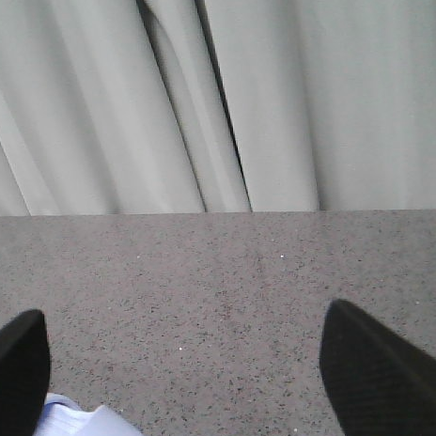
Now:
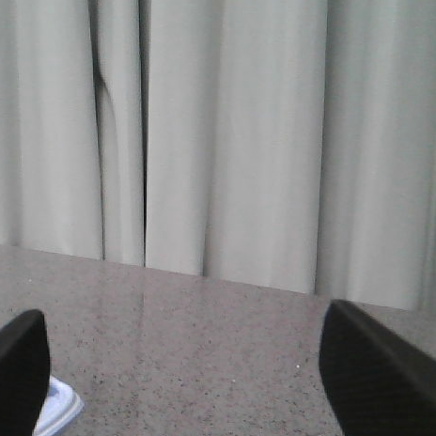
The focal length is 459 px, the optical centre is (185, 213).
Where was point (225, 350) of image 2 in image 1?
hidden
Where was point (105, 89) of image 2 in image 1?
[156, 20]
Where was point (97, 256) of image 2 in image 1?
[198, 209]
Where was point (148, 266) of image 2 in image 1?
[256, 209]
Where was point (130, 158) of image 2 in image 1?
[205, 96]
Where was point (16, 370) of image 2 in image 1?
on the gripper
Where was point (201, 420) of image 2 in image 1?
hidden
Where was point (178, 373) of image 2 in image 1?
hidden
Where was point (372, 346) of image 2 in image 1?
on the gripper
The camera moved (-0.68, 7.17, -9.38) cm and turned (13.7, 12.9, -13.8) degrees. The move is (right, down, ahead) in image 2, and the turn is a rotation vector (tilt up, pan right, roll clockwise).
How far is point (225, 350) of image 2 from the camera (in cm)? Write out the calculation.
Same point in image 1: hidden, so can't triangulate
Estimated depth ≈ 49.8 cm
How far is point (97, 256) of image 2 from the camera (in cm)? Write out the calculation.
Same point in image 1: (198, 209)
Lens distortion: small
Corrected for the turn = (198, 209) rotated by (-13.7, -12.9, 13.8) degrees = (80, 312)
Parallax in y = 312 - 256 = 56 px
Pixels from centre = 312 - 213 = 99 px
Depth = (focal length × move down - pixels from centre × move ahead) / parallax = (459 × 7.17 - 99 × (-9.38)) / 56 = (3291.03 - (-928.62)) / 56 = 4219.65 / 56 = 75.4 cm
